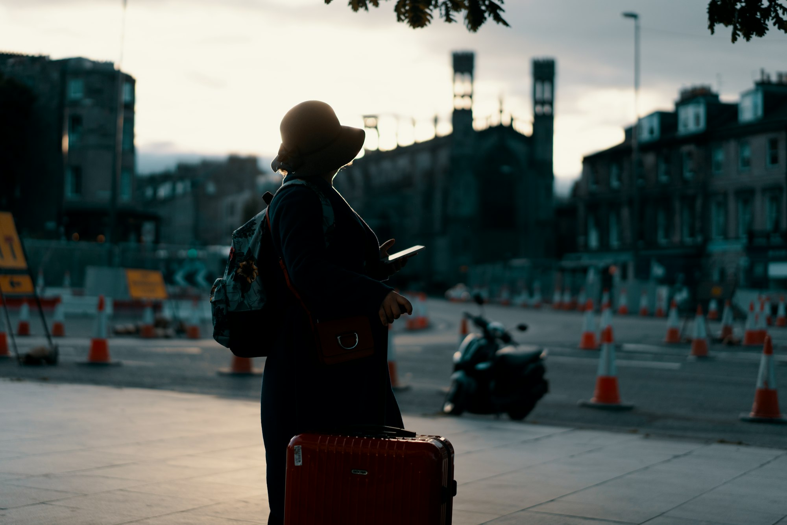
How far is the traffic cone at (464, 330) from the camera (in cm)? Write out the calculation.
Edge pixels: (462, 316), (462, 341)
Actual size ≈ 32.2 cm
Apparent size = 341 - 316 = 25 px
Focal length ≈ 910 px
Distance = focal length × actual size / apparent size = 910 × 32.2 / 25 = 1172.1 cm
